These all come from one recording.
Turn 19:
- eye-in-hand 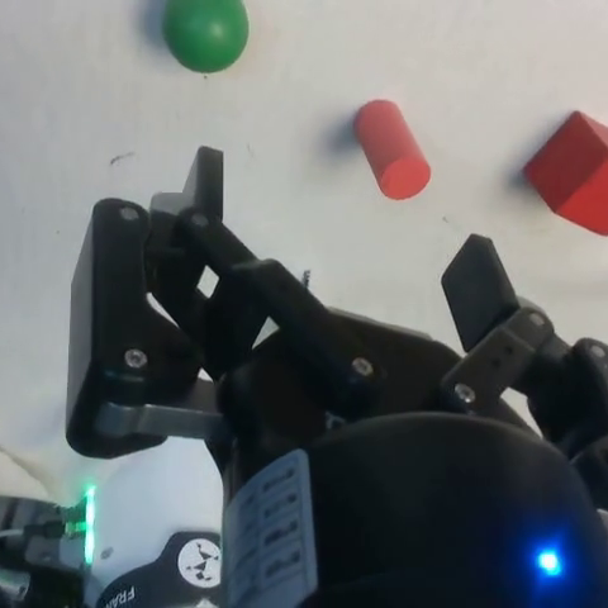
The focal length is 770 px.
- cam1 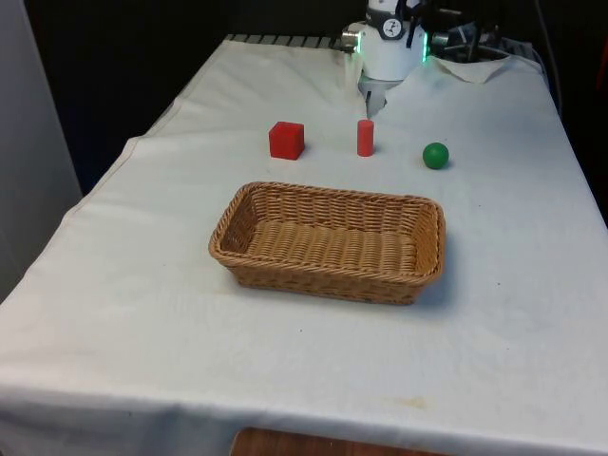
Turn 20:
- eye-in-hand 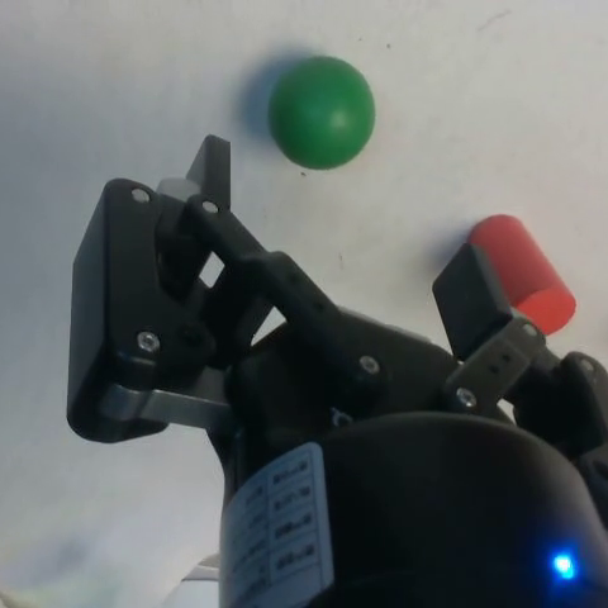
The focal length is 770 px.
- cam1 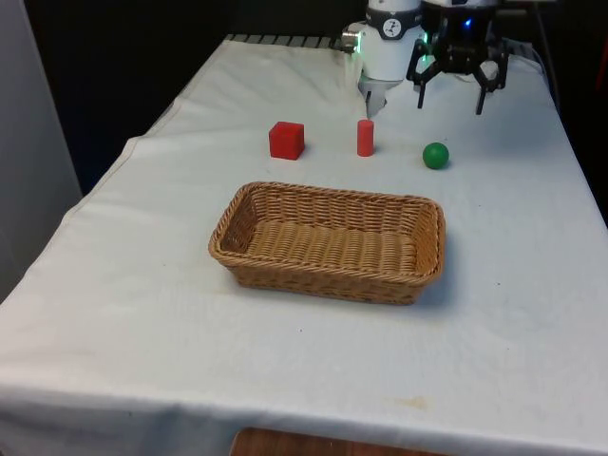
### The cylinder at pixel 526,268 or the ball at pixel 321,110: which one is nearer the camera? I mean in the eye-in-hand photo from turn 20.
ball

